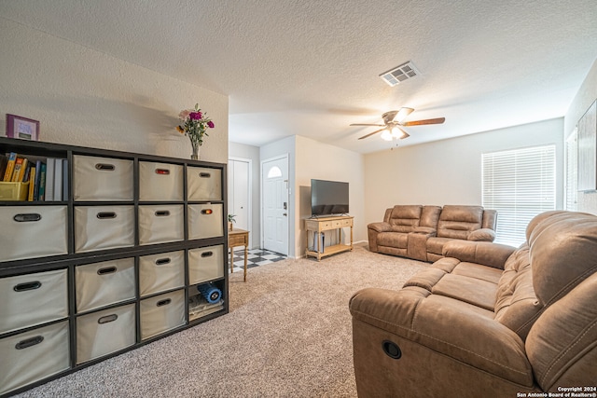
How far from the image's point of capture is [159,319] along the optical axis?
1.79 metres

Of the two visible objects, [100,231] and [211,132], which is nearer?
[100,231]

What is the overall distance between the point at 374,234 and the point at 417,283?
296 cm

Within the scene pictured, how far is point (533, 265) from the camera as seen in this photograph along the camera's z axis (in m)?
0.93

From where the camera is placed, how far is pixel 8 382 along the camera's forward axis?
1257 millimetres

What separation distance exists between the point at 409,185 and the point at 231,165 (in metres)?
4.08

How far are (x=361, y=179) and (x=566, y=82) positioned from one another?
376cm

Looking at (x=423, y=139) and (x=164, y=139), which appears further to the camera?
(x=423, y=139)

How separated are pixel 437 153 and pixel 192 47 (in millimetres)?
4868

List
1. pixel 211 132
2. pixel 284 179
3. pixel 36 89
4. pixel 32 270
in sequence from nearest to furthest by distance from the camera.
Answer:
pixel 32 270
pixel 36 89
pixel 211 132
pixel 284 179

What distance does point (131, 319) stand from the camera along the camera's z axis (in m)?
1.65

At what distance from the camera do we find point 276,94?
8.39ft

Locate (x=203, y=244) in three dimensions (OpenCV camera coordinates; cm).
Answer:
(-90, 43, 204)

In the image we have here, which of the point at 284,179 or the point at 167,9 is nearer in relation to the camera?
the point at 167,9

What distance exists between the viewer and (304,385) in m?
1.34

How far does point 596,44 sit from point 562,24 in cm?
54

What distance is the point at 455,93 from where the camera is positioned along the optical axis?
2.55 m

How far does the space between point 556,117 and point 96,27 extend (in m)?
5.83

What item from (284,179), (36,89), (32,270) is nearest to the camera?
(32,270)

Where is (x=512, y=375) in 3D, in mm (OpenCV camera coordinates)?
(711, 585, 717)

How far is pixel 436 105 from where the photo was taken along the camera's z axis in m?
2.89

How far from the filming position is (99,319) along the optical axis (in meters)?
1.54

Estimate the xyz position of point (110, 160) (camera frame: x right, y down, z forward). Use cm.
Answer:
(-138, -28, 159)
